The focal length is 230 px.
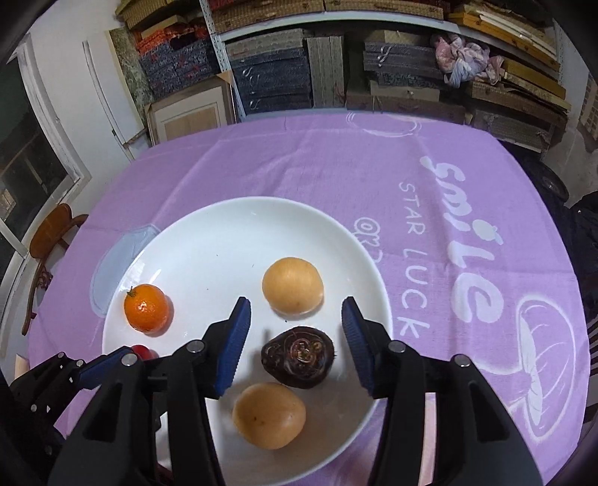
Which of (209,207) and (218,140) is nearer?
(209,207)

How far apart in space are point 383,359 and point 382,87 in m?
1.134

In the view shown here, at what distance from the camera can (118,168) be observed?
1.033 metres

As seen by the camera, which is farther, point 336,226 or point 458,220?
point 458,220

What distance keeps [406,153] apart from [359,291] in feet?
0.829

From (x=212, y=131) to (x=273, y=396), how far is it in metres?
0.556

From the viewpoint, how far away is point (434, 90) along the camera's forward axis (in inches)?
28.97

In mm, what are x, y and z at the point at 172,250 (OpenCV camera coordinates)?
(-133, 5, 225)

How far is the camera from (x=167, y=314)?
0.182 meters

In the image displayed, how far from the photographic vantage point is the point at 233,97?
3.175 ft

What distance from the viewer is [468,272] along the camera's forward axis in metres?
0.172

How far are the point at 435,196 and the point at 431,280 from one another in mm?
116

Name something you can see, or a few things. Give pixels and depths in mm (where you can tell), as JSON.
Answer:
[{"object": "white oval plate", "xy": [224, 232], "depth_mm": 232}, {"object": "orange mandarin", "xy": [145, 307], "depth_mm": 163}, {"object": "wooden chair", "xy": [48, 239]}, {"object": "dark wrinkled fruit", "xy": [297, 351], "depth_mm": 135}, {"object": "yellow round fruit", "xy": [292, 285], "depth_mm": 157}]

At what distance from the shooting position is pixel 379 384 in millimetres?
59

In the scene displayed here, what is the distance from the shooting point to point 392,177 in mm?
268

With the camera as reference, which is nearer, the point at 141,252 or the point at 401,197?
the point at 141,252

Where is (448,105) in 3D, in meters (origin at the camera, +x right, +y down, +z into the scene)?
(0.728, -0.670, 0.756)

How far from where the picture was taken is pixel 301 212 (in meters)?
0.203
